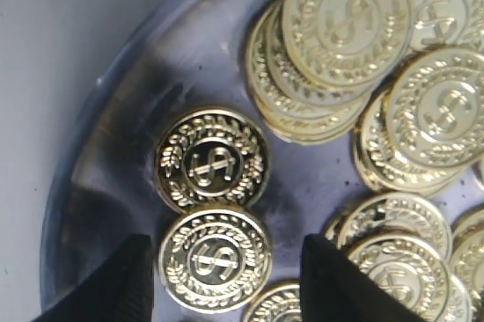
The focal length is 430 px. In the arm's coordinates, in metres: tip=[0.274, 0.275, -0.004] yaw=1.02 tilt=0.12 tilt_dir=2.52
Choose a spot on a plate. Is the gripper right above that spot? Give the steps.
Plate: pixel (121, 154)
Spot straight below the gripper: (229, 254)
Error right in the picture ≈ -0.031 m
Error up in the picture ≈ 0.029 m
Picture right, in the arm's axes = (cos(yaw), sin(yaw)) = (cos(1.02), sin(1.02)) = (0.523, 0.852)
Picture up, in the arm's axes = (-sin(yaw), cos(yaw)) = (-0.852, 0.523)
Move = error right · picture right + error up · picture up = -0.031 · (0.523, 0.852) + 0.029 · (-0.852, 0.523) = (-0.041, -0.011) m
Goal = tip + move = (0.274, 0.275) + (-0.041, -0.011) = (0.233, 0.264) m
Length of the move = √((-0.041)² + (-0.011)²) = 0.042 m
Lined up (within 0.02 m)? 0.042 ≥ 0.02, so no
